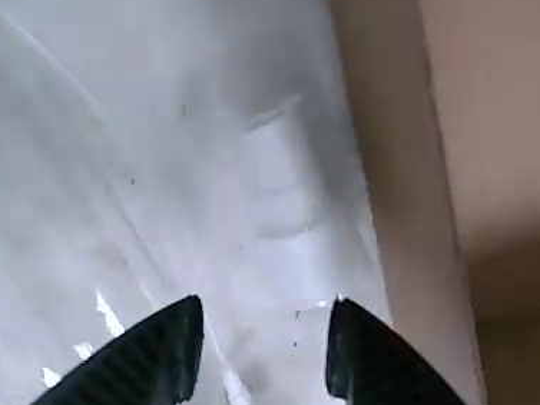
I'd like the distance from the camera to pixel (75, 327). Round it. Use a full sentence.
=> The z-distance from the camera to pixel (75, 327) is 16 cm.
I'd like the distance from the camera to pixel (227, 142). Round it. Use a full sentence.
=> The z-distance from the camera to pixel (227, 142) is 15 cm.
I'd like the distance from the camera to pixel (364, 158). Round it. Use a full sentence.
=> The z-distance from the camera to pixel (364, 158) is 16 cm.
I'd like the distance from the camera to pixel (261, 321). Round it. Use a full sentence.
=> The z-distance from the camera to pixel (261, 321) is 16 cm.
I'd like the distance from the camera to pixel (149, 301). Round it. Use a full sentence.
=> The z-distance from the camera to pixel (149, 301) is 16 cm.
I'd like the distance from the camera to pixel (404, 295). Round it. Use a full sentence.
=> The z-distance from the camera to pixel (404, 295) is 15 cm.
